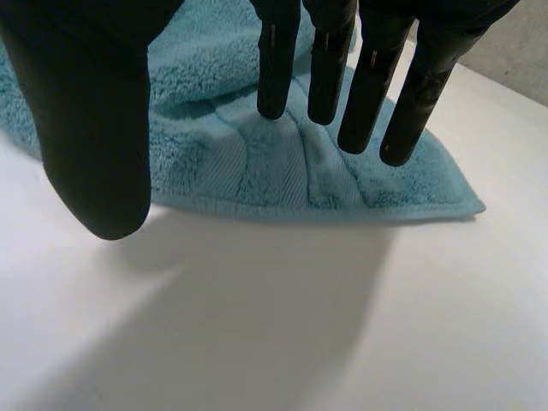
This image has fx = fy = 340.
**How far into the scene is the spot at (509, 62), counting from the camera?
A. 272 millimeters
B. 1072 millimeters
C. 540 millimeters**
C

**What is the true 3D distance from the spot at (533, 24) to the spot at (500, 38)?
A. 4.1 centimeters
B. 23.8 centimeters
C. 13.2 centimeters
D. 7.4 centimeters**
A

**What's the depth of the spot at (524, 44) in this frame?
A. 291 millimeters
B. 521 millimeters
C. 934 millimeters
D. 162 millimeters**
B

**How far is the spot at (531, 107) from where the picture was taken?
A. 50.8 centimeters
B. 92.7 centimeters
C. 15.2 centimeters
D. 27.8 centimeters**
A

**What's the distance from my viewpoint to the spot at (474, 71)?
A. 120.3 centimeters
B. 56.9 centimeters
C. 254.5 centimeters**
B

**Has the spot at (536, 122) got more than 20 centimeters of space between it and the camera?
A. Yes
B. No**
A

